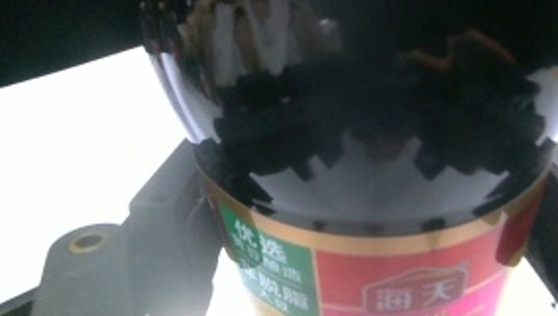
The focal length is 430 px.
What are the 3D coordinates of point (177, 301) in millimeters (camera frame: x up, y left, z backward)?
(-23, 16, -73)

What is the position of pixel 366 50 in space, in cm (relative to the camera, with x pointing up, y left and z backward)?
(1.0, -0.8, -3.8)

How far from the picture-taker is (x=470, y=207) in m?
0.05

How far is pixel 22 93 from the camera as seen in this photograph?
1.330 ft

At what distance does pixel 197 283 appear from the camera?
0.07 m

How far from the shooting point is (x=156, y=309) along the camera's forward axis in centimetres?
7.4

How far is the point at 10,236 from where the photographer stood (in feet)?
0.84

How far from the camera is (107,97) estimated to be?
1.240ft

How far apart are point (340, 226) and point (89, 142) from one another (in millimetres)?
311

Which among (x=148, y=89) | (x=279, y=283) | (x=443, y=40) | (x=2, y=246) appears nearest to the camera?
(x=443, y=40)

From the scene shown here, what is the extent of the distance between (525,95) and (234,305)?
179 mm

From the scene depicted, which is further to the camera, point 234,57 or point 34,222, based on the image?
point 34,222

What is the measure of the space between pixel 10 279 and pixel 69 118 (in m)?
0.16

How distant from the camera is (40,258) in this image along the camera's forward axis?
24.0 cm

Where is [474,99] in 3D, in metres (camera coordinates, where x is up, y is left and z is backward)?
(0.006, -0.020, -0.041)

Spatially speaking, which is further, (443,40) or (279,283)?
(279,283)

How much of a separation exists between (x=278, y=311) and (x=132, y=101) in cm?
33.1

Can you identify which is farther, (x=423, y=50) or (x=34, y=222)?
(x=34, y=222)

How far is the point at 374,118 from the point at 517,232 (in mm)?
32

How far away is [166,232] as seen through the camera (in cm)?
6.8

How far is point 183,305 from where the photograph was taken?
74mm

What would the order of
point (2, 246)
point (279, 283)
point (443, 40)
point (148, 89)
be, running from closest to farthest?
point (443, 40), point (279, 283), point (2, 246), point (148, 89)
